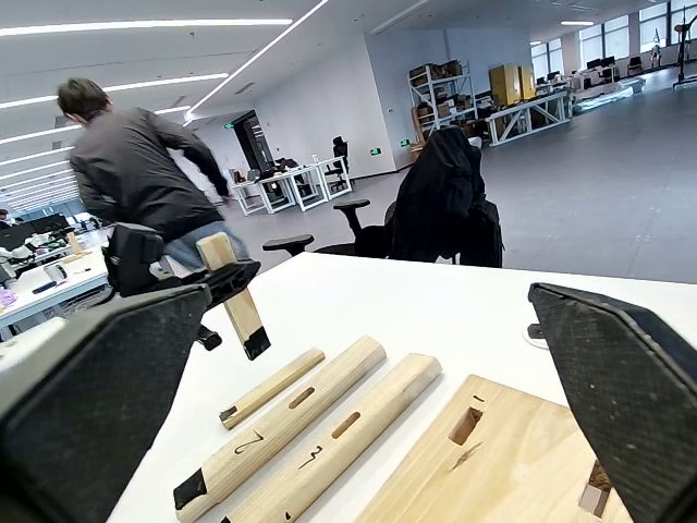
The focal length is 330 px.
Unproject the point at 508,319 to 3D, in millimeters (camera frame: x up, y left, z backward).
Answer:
(-53, -175, -400)

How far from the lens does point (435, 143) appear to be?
122.3 cm

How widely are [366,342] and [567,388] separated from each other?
337 mm

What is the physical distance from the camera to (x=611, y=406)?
0.066 metres

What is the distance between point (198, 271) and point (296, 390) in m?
0.164

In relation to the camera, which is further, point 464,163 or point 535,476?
point 464,163

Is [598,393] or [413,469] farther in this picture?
[413,469]

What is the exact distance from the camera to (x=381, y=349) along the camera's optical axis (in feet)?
1.318

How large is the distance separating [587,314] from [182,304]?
9.2 cm

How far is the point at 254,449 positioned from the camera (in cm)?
31.1

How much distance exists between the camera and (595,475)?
0.653ft

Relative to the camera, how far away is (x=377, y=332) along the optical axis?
46.0cm

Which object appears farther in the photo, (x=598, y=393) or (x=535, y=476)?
(x=535, y=476)

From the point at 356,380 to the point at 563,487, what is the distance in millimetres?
222

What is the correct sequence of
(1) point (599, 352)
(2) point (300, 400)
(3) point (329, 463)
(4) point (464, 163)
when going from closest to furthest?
1. (1) point (599, 352)
2. (3) point (329, 463)
3. (2) point (300, 400)
4. (4) point (464, 163)

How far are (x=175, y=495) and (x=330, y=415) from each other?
14.9 centimetres

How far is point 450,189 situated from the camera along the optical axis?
1.208 metres

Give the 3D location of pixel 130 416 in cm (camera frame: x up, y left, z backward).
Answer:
(-2.8, 4.6, -6.5)

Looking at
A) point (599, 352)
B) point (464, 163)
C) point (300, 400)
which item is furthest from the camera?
point (464, 163)

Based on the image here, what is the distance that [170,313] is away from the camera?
0.077 metres

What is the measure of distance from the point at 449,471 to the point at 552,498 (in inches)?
2.45

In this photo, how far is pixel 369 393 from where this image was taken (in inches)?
12.68

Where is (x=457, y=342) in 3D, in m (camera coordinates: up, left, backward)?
(-0.078, -0.111, -0.389)
